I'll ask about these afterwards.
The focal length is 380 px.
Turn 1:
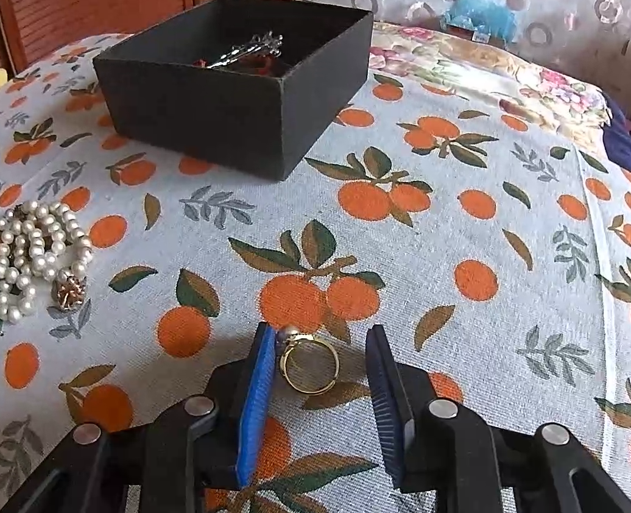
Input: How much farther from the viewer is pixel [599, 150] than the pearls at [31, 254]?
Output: approx. 620 mm
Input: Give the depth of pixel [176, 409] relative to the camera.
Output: approx. 77 mm
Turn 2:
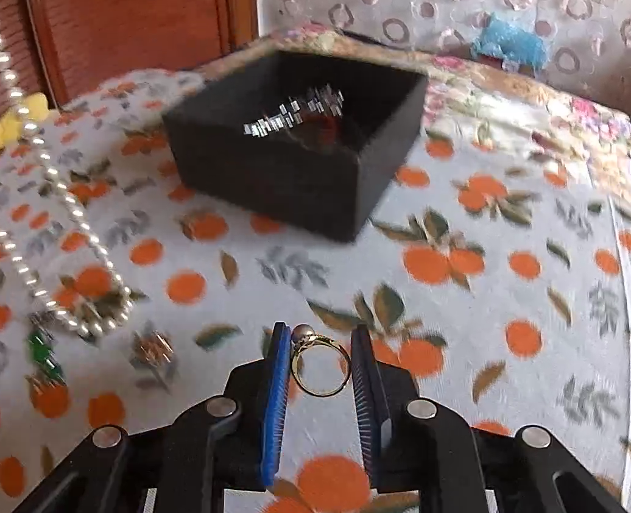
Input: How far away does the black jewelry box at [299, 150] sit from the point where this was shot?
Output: approx. 169 mm
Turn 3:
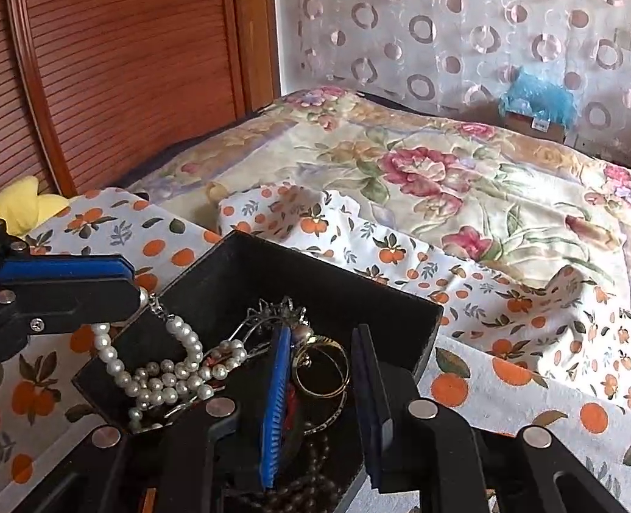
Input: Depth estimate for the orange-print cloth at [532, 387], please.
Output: approx. 182 mm
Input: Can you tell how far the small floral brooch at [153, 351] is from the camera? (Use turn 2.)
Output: approx. 158 mm
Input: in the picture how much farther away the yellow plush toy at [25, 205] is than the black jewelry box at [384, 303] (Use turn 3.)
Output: approx. 340 mm
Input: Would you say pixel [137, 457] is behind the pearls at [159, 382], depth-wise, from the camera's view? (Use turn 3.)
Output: nope
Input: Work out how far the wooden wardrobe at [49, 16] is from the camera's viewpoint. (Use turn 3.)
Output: approx. 561 mm
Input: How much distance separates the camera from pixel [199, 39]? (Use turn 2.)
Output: approx. 1103 mm
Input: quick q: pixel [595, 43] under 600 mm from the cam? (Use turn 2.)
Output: nope
